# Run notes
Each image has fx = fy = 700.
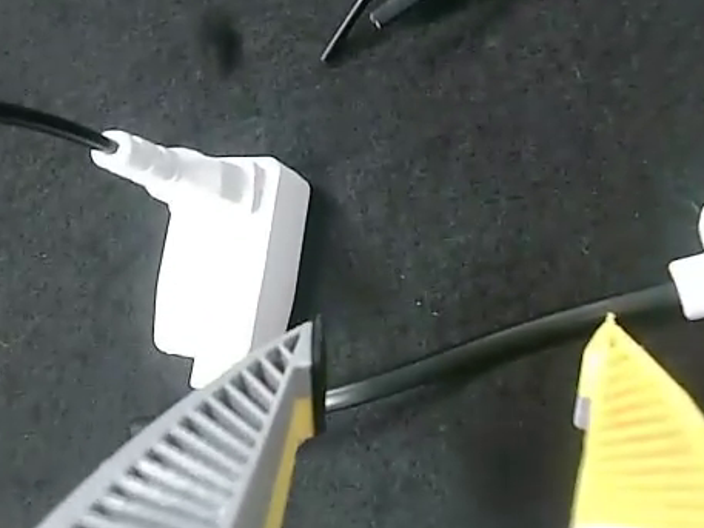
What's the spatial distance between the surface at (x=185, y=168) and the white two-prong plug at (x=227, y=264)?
1.0 inches.

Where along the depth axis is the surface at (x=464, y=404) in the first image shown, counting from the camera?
6.0 inches.

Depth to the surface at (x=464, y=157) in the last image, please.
6.5 inches.

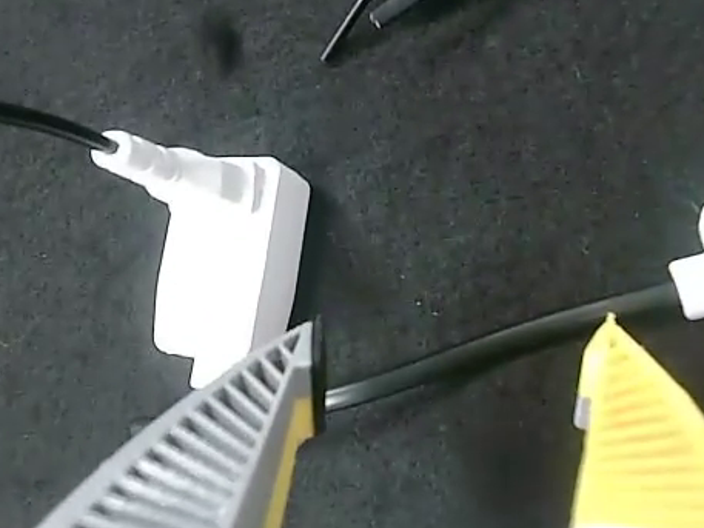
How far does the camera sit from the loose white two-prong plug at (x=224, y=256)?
6.4 inches.

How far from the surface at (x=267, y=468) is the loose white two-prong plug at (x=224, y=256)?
2.9 inches.

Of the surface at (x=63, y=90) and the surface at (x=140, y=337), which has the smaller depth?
The surface at (x=140, y=337).

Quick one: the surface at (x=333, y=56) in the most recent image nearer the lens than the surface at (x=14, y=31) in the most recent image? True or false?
True.

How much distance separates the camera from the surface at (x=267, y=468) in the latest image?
3.7 inches.

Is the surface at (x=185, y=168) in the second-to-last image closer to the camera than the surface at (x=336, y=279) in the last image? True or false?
True.

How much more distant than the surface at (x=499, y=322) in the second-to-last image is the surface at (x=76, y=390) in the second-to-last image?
1.5 inches.

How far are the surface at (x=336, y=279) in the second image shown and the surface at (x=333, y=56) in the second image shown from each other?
2.4 inches.

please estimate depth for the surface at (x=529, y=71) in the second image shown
6.5 inches.

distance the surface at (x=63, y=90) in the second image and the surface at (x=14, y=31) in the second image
1.4 inches.

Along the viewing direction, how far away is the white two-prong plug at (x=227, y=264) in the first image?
6.4 inches.

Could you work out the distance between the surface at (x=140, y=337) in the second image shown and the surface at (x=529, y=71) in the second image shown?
4.7 inches.

